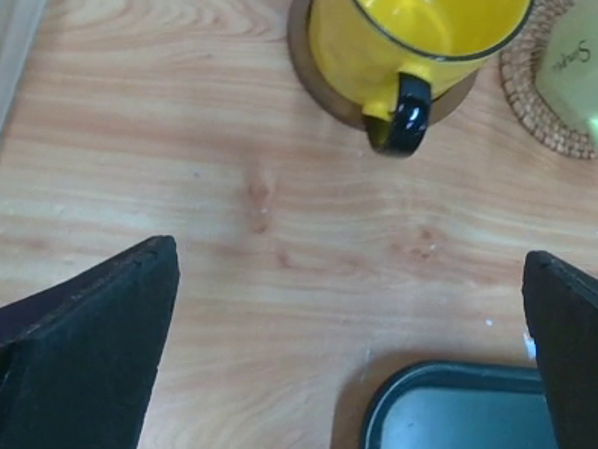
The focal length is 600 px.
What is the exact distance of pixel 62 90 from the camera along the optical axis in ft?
0.962

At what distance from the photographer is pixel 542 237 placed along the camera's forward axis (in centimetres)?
32.7

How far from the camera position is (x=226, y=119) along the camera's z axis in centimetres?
30.5

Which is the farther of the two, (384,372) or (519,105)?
(519,105)

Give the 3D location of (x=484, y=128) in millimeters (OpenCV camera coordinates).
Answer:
(106, -55, 329)

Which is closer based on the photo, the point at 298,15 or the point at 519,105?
the point at 298,15

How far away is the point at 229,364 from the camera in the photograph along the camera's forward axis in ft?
0.957

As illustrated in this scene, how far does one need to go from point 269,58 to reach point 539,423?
24.3cm

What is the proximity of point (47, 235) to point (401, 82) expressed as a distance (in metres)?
0.176

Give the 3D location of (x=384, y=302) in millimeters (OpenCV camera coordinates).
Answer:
(45, 40, 308)

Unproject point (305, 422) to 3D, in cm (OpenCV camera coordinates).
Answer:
(0.4, 9.6, 29.4)

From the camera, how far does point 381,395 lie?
0.278 metres

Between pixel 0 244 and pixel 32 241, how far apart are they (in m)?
0.013

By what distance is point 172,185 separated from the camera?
0.297 m

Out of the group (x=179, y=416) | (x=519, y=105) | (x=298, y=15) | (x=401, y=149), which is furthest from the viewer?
(x=519, y=105)

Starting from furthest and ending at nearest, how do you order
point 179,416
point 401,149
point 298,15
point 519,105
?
point 519,105 → point 298,15 → point 179,416 → point 401,149

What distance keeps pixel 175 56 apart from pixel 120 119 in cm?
4.2

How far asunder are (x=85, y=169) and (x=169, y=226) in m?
0.048

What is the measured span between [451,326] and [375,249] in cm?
5.8

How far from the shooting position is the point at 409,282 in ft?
1.021

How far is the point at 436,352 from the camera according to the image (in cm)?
30.9

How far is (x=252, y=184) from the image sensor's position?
0.996 ft

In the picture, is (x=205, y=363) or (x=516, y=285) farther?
(x=516, y=285)
